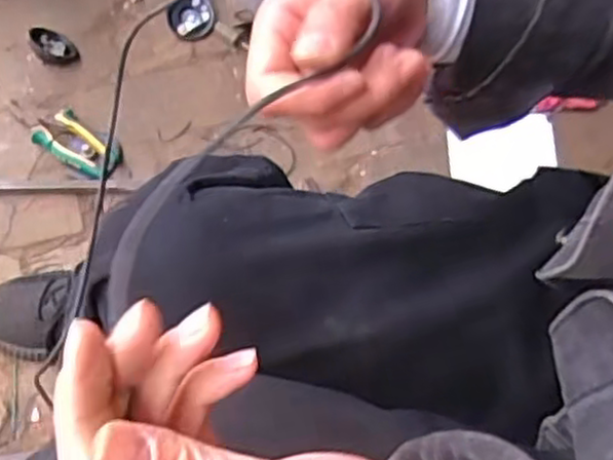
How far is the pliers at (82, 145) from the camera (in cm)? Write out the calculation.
Opposite edges: (37, 124), (110, 174)
Actual span across the view ~ 11.6 cm
Span in the image = sqrt((110 - 37)**2 + (174 - 124)**2) = 88 px
Focal length ~ 730 px
Depth = focal length * actual span / span in the image = 730 * 11.6 / 88 = 96.2 cm
